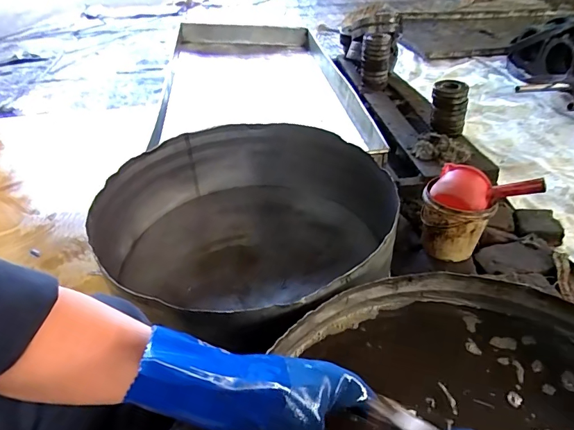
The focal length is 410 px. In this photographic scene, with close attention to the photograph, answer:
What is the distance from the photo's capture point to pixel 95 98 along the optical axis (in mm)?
2065

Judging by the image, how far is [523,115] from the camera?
1.866 metres

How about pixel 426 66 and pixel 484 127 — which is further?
pixel 426 66

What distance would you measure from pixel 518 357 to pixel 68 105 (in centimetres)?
219.4

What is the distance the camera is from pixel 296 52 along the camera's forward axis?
2.116 m

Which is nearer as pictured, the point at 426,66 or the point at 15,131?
the point at 15,131

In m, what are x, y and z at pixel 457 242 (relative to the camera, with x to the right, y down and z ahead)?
(0.444, 0.072, 1.050)

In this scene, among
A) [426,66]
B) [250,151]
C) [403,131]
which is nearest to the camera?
[250,151]

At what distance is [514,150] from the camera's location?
161.2cm

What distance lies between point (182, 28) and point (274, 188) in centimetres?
153.4

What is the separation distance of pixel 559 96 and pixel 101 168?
88.32 inches

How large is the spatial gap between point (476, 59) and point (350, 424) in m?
2.479

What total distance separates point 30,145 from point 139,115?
25.07 inches

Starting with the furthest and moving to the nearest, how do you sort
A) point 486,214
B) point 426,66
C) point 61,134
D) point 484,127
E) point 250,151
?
point 426,66
point 61,134
point 484,127
point 250,151
point 486,214

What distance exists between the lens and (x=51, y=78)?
2.261 m

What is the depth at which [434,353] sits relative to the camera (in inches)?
22.58

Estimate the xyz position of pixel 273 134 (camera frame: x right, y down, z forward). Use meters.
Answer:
(-0.035, -0.208, 1.053)

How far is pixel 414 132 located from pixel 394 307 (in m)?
1.008

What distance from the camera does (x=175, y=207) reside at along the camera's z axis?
3.455ft

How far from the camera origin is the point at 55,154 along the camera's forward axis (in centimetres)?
214.8

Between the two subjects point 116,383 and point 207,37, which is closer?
point 116,383

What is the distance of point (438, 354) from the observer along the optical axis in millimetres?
572

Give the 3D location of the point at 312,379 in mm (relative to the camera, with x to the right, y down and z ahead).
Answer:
(23, 148, 366)
